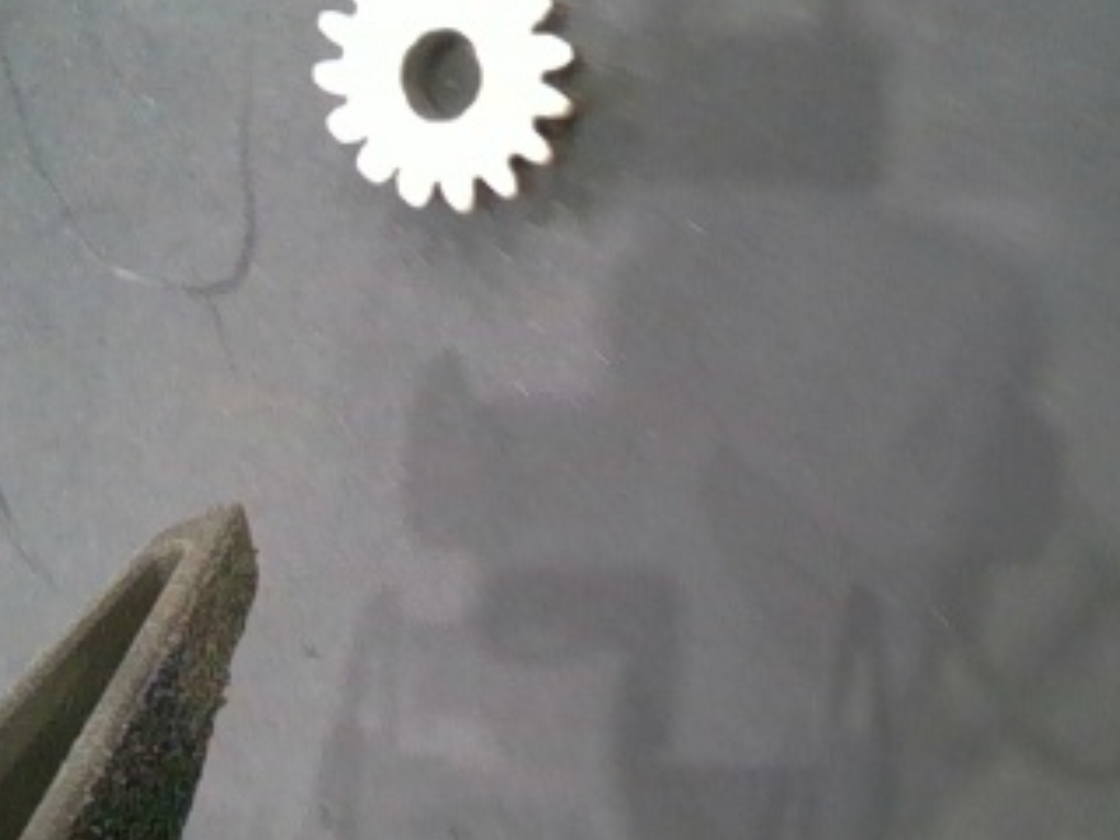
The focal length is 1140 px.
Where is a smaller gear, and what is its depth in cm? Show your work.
Position in the image: (481, 22)
Edge pixels: (320, 85), (551, 85)
Span in the image = 551 - 320 = 231 px
Actual span ≈ 4.0 cm
Depth = focal length · actual span / span in the image = 1140 · 4.0 / 231 = 19.7 cm
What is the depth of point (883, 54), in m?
0.20
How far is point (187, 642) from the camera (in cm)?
10.4
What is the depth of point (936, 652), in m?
0.24
